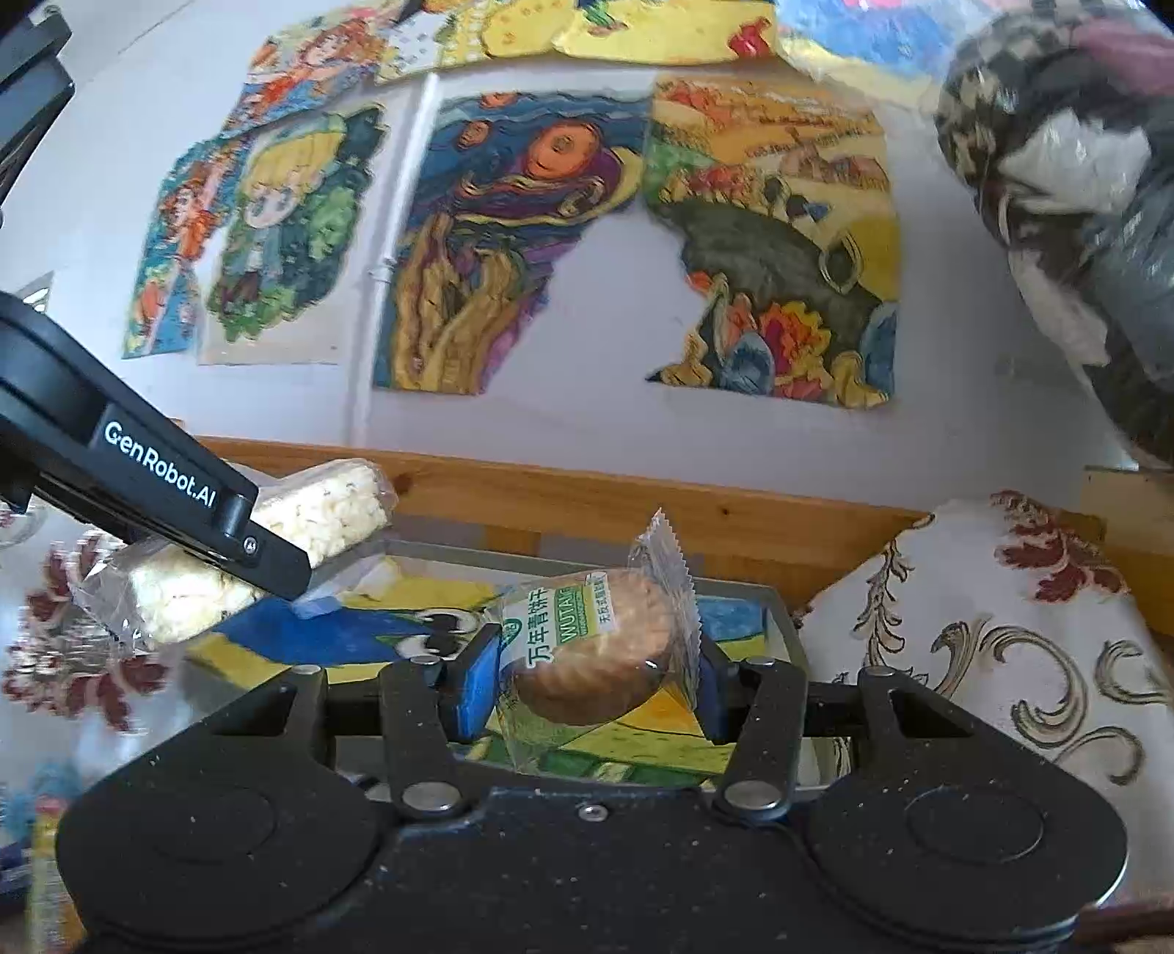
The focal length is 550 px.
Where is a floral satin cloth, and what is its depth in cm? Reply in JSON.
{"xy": [988, 601], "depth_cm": 23.6}
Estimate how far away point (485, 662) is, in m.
0.114
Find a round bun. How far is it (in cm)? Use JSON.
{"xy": [593, 680], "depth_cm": 12.3}
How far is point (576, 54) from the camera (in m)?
0.470
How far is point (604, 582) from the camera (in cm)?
13.9
